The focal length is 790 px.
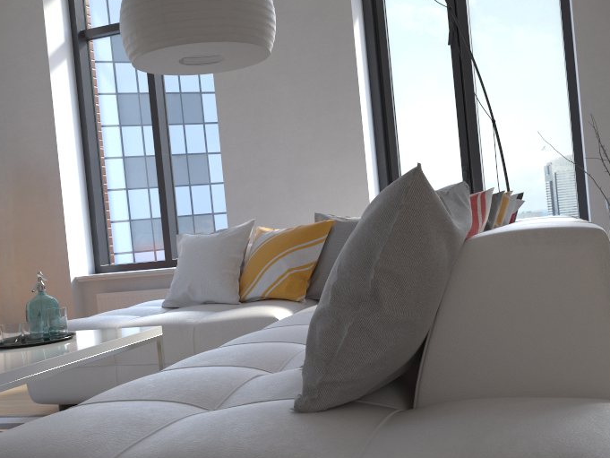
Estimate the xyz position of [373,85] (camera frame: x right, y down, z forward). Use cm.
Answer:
(47, -97, 546)

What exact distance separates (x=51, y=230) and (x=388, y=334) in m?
4.88

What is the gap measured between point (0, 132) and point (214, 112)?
1.65 m

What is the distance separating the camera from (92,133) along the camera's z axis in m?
6.20

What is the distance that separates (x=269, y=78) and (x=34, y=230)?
2145 millimetres

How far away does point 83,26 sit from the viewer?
20.4 ft

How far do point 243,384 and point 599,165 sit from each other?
3.51m

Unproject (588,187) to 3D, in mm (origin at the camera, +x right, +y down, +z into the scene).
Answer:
(1660, -239, 4752)

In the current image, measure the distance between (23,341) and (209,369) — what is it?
1.29 m

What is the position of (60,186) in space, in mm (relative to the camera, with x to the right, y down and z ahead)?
(-1814, -313, 5821)

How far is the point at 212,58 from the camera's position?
3.36 meters

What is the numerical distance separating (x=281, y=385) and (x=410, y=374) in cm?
31

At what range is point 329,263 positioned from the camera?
401cm

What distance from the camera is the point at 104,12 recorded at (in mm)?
6201

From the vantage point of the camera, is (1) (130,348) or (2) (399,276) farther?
(1) (130,348)

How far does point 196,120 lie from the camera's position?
5.99m

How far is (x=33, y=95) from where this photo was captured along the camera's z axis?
231 inches

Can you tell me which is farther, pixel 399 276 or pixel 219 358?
pixel 219 358

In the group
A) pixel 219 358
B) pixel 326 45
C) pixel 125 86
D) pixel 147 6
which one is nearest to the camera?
pixel 219 358

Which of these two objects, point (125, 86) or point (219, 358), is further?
point (125, 86)

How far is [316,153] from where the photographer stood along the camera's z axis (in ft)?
17.2

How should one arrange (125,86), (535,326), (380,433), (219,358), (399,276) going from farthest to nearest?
(125,86) → (219,358) → (535,326) → (399,276) → (380,433)

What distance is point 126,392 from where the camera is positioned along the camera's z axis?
6.01 feet
